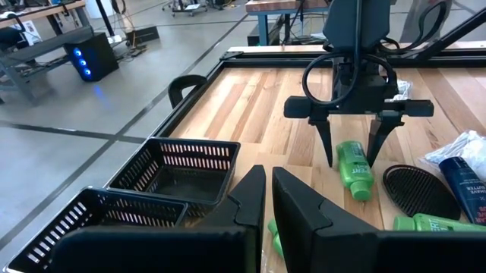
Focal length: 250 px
the green bottle at (355, 170) width (real): 0.039 m
farther from camera (the black disc at (418, 192) vs the black basket at (178, 169)): the black basket
